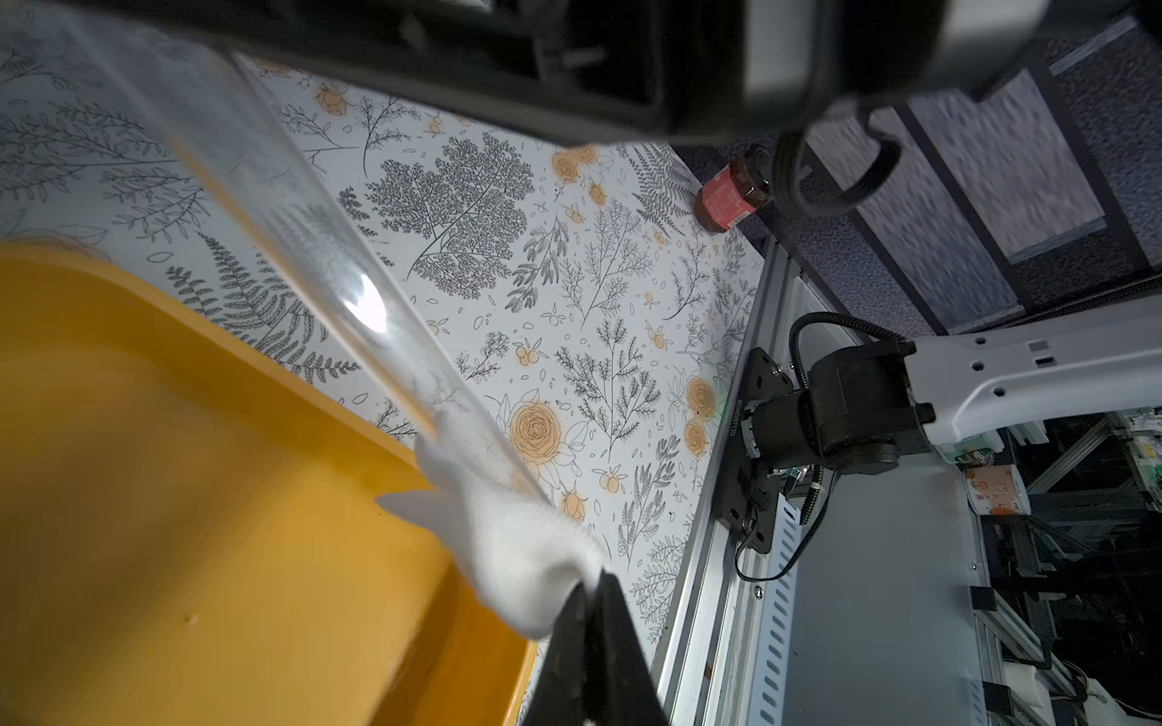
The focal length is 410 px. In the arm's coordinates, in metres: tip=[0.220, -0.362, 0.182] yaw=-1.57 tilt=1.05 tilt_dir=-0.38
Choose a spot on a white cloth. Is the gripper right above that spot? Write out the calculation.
White cloth: pixel (518, 570)
Going straight down, the gripper lands at: (424, 585)
Error right in the picture ≈ -0.015 m, ignoring height (the point only appears right of the landing spot because of the viewpoint)
Error up in the picture ≈ 0.004 m
Picture right, in the arm's axes = (cos(yaw), sin(yaw)) = (cos(-1.57), sin(-1.57)) = (0.001, -1.000)
Picture up, in the arm's axes = (-sin(yaw), cos(yaw)) = (1.000, 0.001)
Move = error right × picture right + error up × picture up = -0.015 × (0.001, -1.000) + 0.004 × (1.000, 0.001) = (0.004, 0.015) m
New position = tip + move = (0.220, -0.362) + (0.004, 0.015) = (0.224, -0.347) m
Length of the move = √(0.004² + 0.015²) = 0.016 m
Lined up (within 0.02 m)? 0.016 < 0.02, so yes
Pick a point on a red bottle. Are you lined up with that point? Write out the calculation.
Red bottle: pixel (736, 192)
Going straight down, the gripper lands at: (424, 585)
Error right in the picture ≈ 0.253 m
Error up in the picture ≈ 0.355 m
Picture right, in the arm's axes = (cos(yaw), sin(yaw)) = (cos(-1.57), sin(-1.57)) = (0.001, -1.000)
Picture up, in the arm's axes = (-sin(yaw), cos(yaw)) = (1.000, 0.001)
Move = error right × picture right + error up × picture up = 0.253 × (0.001, -1.000) + 0.355 × (1.000, 0.001) = (0.355, -0.253) m
New position = tip + move = (0.220, -0.362) + (0.355, -0.253) = (0.575, -0.615) m
Length of the move = √(0.355² + (-0.253)²) = 0.436 m
Lined up (within 0.02 m)? 0.436 ≥ 0.02, so no
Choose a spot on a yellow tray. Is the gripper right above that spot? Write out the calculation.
Yellow tray: pixel (215, 588)
Going straight down, the gripper lands at: (424, 585)
Error right in the picture ≈ -0.086 m
Error up in the picture ≈ 0.000 m
Picture right, in the arm's axes = (cos(yaw), sin(yaw)) = (cos(-1.57), sin(-1.57)) = (0.001, -1.000)
Picture up, in the arm's axes = (-sin(yaw), cos(yaw)) = (1.000, 0.001)
Move = error right × picture right + error up × picture up = -0.086 × (0.001, -1.000) + 0.000 × (1.000, 0.001) = (0.000, 0.086) m
New position = tip + move = (0.220, -0.362) + (0.000, 0.086) = (0.220, -0.276) m
Length of the move = √(0.000² + 0.086²) = 0.086 m
Lined up (within 0.02 m)? 0.086 ≥ 0.02, so no
